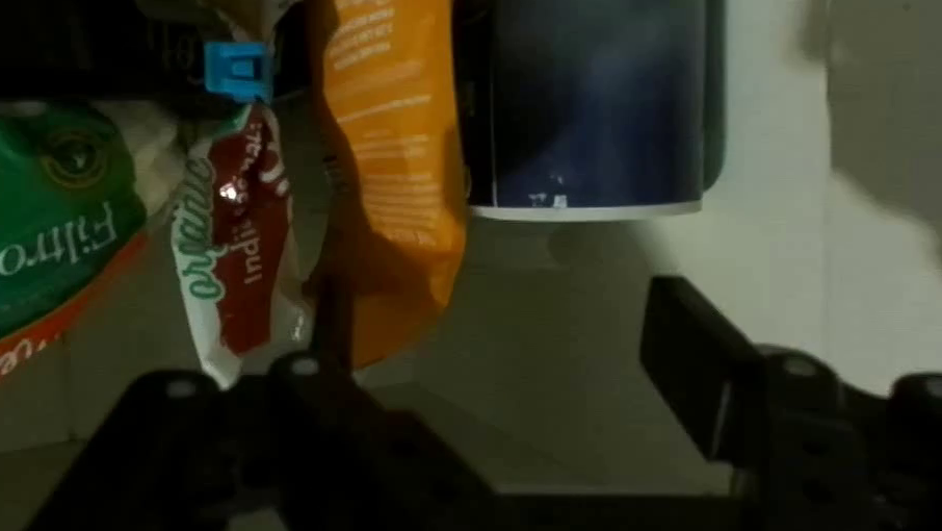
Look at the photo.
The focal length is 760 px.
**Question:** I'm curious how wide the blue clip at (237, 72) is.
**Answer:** roughly 1.7 centimeters

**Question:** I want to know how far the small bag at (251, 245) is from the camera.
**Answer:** Depth: 23.8 centimeters.

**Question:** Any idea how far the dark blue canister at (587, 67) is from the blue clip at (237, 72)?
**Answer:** Roughly 11.0 centimeters.

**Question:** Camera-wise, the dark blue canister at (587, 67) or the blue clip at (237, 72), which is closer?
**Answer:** It looks like the blue clip is nearer.

